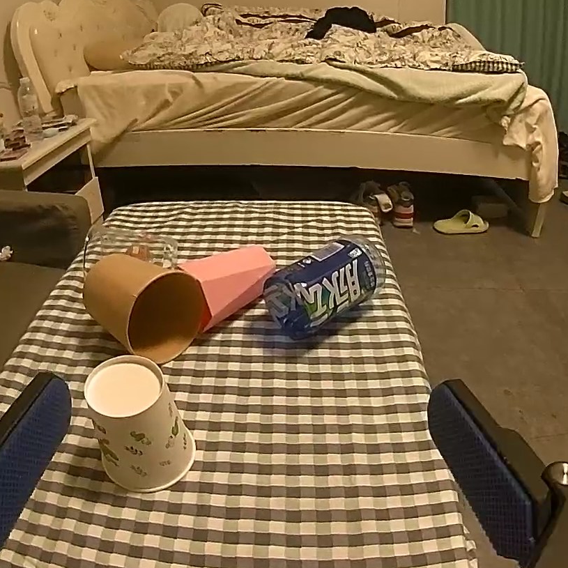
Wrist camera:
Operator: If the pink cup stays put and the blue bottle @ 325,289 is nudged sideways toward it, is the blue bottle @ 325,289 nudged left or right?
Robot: left
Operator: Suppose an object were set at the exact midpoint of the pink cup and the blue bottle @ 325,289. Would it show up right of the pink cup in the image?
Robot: yes
